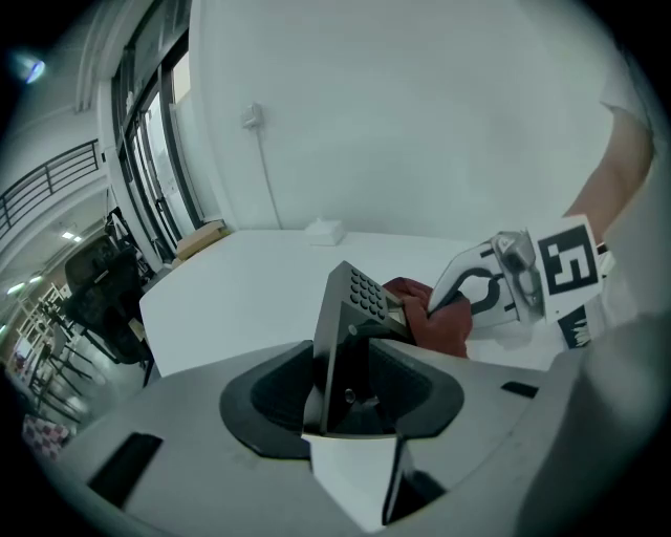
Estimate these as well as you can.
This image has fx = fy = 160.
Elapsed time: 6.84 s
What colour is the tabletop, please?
The tabletop is white.
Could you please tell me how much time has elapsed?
The elapsed time is 6.84 s.
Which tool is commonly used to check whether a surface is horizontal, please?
A spirit level
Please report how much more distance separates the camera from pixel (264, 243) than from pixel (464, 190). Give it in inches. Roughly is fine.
7 inches
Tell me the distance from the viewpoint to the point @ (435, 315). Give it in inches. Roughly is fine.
6 inches
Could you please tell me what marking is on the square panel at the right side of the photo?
It has a black-and-white, blocky printed pattern, like a fiducial marker.
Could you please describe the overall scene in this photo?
A gripper in the foreground holds a grey object over a white table, while a person's arm reaches in from the right beside a second device with a printed marker. A dark red cloth-like item is between them. Behind the table are a plain wall and tall windows, with chairs and a railing off to the left.
